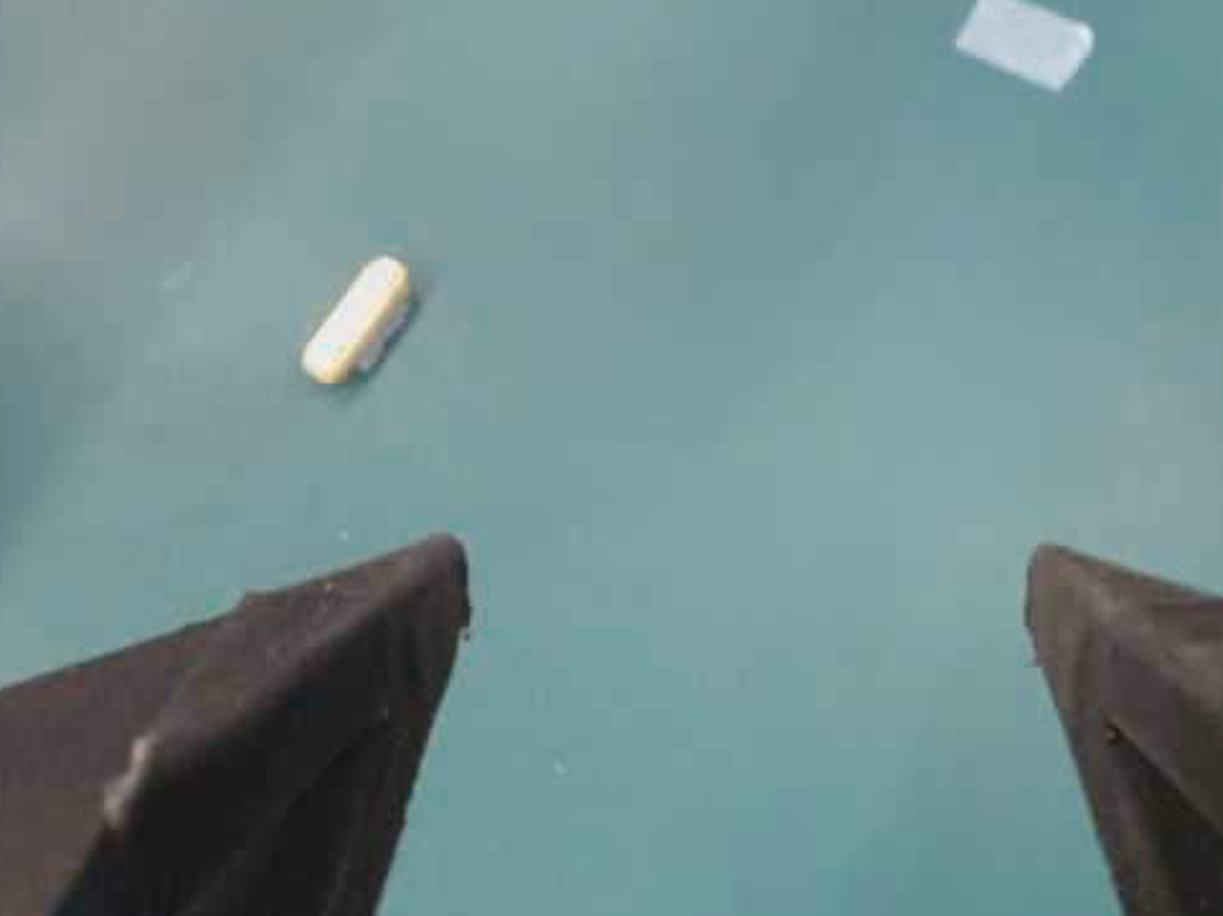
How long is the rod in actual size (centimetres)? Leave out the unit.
2.7
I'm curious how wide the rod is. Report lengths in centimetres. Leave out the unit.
1.3
